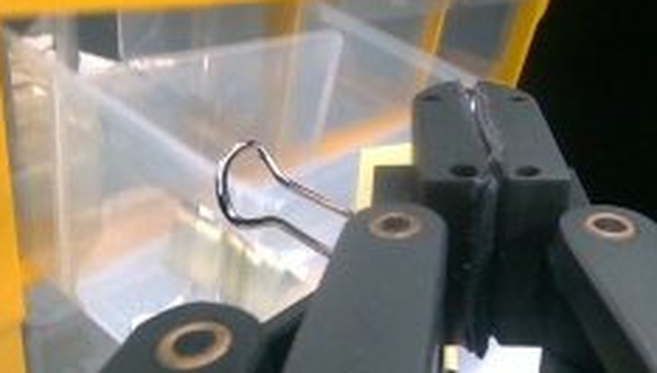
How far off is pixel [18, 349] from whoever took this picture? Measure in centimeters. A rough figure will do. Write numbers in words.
Twenty-three centimetres
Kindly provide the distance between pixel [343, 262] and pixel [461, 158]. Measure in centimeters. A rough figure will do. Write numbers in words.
Three centimetres
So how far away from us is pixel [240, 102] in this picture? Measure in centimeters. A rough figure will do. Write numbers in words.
Twenty-two centimetres
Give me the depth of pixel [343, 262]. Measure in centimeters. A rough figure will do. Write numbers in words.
Seven centimetres
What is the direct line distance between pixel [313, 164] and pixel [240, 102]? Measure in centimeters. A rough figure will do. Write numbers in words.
Six centimetres
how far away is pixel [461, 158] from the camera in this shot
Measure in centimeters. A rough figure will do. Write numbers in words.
Nine centimetres
